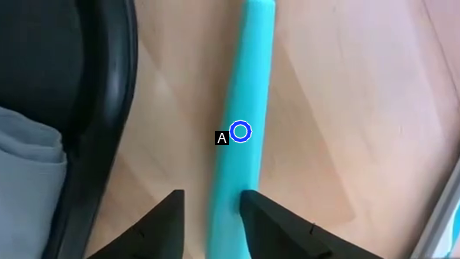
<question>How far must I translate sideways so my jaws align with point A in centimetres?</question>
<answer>Measured sideways from the fingers, the position of point A is 0.5 cm right.</answer>
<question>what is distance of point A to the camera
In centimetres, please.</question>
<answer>Along the camera's viewing axis, point A is 9.6 cm out.</answer>
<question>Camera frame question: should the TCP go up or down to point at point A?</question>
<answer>In the wrist camera frame, the gripper points at point A by going up.</answer>
